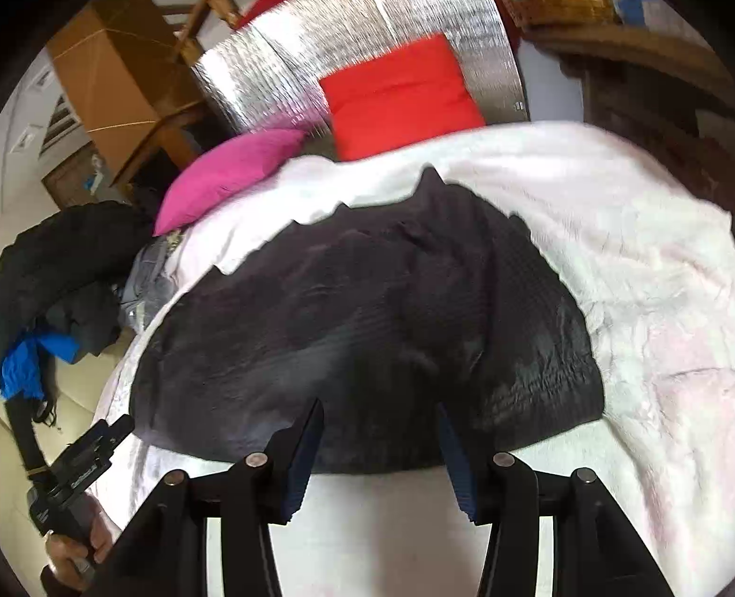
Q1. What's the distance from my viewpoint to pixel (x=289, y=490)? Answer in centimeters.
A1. 6.6 centimeters

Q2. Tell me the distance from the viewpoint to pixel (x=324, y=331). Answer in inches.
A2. 6.9 inches

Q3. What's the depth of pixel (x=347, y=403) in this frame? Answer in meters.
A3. 0.149 meters

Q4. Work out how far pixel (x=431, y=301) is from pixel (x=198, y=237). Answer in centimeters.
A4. 68.0 centimeters

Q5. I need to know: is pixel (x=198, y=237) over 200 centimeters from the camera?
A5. No

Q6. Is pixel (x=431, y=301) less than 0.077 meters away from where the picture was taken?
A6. No

